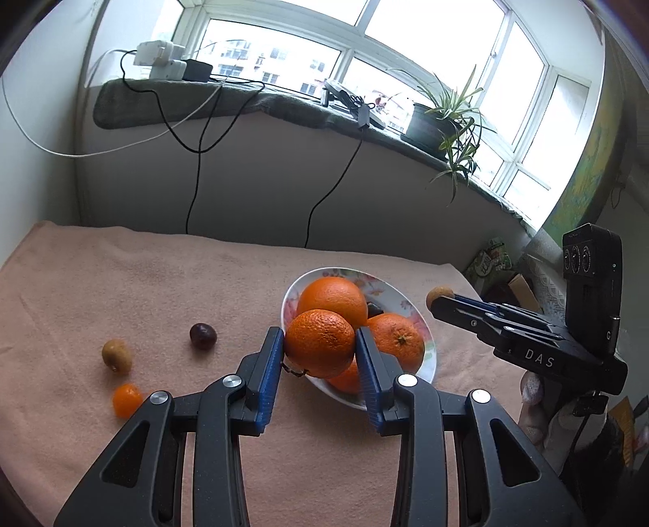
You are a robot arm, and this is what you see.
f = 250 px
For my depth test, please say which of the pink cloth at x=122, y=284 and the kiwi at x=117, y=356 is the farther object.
The pink cloth.

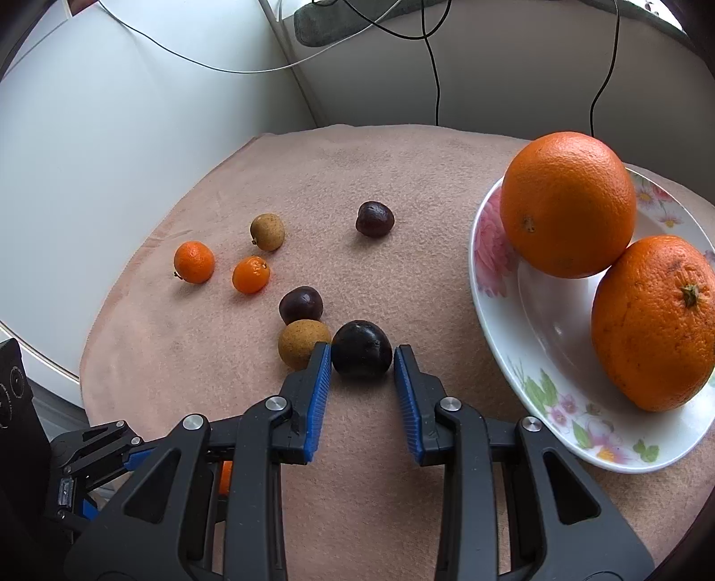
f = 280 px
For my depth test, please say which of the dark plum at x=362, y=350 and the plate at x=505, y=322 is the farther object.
The dark plum.

